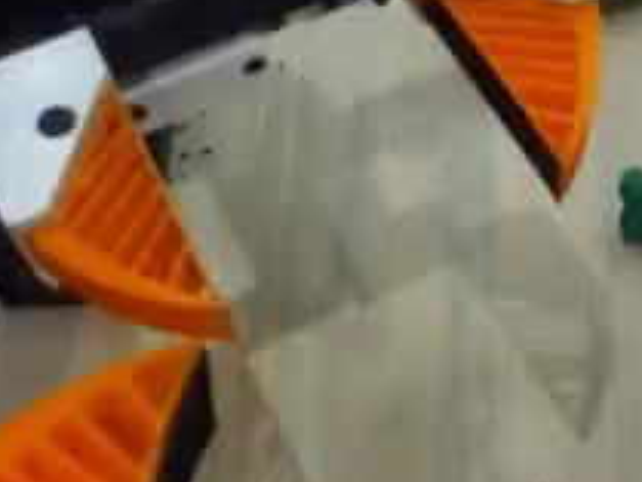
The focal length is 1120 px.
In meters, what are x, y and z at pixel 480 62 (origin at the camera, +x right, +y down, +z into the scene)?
(0.046, -0.051, 0.326)

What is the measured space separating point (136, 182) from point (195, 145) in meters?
0.245

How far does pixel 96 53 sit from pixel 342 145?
21.9cm

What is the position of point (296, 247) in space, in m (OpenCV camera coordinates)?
(-0.010, 0.003, 0.504)

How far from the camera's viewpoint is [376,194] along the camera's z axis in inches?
20.15

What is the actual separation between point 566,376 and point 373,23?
0.220 metres

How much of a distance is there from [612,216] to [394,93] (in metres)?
0.126

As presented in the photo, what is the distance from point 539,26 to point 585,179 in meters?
0.182

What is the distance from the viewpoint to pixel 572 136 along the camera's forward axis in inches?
11.95

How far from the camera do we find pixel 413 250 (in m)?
0.490

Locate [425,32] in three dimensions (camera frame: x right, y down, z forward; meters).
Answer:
(0.052, -0.102, 0.562)

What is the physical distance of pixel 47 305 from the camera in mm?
511

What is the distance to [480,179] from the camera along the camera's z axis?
504 millimetres

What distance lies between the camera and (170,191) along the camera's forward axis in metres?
0.537

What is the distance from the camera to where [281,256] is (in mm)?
504

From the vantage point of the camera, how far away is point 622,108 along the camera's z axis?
1.672 ft

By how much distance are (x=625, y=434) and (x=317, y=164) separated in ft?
0.638

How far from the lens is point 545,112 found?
1.012 feet
